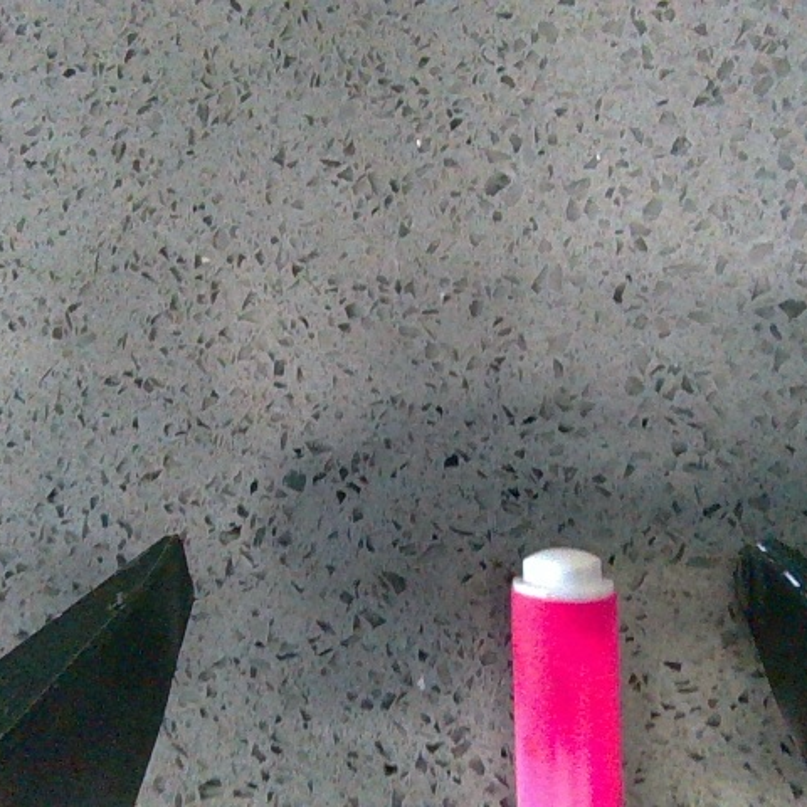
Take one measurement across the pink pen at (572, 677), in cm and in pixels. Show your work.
True size ≈ 1.4 cm
Opposite edges: (513, 679), (619, 676)
Size in the image = √((619 - 513)² + (679 - 676)²) = 106 px
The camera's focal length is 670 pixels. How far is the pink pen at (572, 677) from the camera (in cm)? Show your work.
Distance = focal length · true size / size in the image = 670 · 1.4 / 106 = 8.8 cm
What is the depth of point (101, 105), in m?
0.118
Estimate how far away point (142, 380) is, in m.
0.112
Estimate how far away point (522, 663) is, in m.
0.093
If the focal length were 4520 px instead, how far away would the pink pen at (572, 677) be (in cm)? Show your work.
Distance = focal length · true size / size in the image = 4520 · 1.4 / 106 = 59.7 cm
